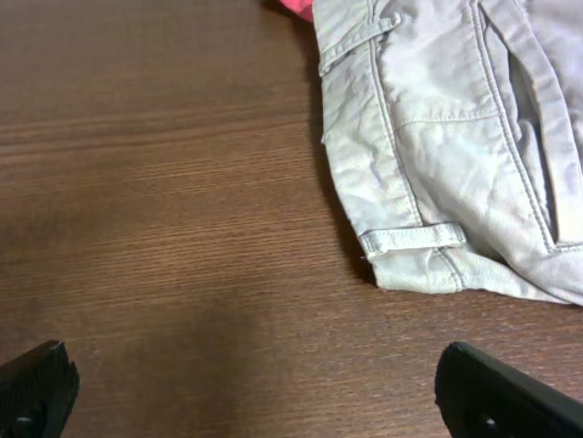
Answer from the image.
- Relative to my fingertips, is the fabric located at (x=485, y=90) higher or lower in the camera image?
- higher
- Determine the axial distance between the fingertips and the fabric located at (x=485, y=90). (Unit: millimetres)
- approx. 139 millimeters
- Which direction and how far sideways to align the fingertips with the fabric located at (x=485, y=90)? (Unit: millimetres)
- right by 118 millimeters
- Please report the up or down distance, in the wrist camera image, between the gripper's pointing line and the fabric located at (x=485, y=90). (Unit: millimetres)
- up by 47 millimeters
